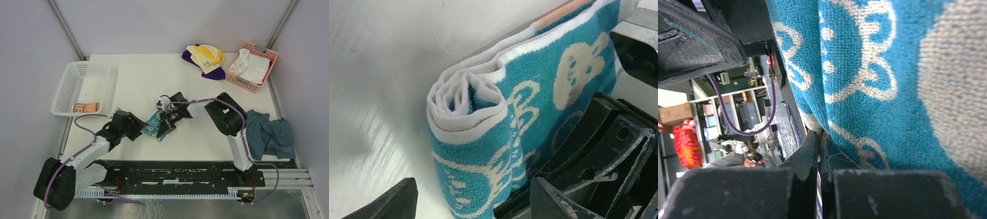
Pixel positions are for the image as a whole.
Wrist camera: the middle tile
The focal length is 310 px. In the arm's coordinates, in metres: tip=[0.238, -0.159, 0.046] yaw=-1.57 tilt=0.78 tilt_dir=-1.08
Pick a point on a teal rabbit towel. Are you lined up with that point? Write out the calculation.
Teal rabbit towel: pixel (476, 153)
Where the gripper would land if lowered vertically: (454, 171)
Error right in the image ≈ 0.009 m
Error up in the image ≈ 0.011 m
Image right, in the arm's axes = (cos(yaw), sin(yaw)) = (cos(-1.57), sin(-1.57)) = (0.001, -1.000)
Image up, in the arm's axes = (-sin(yaw), cos(yaw)) = (1.000, 0.001)
Move = error right * image right + error up * image up = 0.009 * (0.001, -1.000) + 0.011 * (1.000, 0.001) = (0.011, -0.009) m
Target = tip + move = (0.238, -0.159) + (0.011, -0.009) = (0.249, -0.168) m
Length of the move = sqrt(0.011^2 + (-0.009)^2) = 0.014 m
Lined up (within 0.02 m)? 0.014 < 0.02, so yes
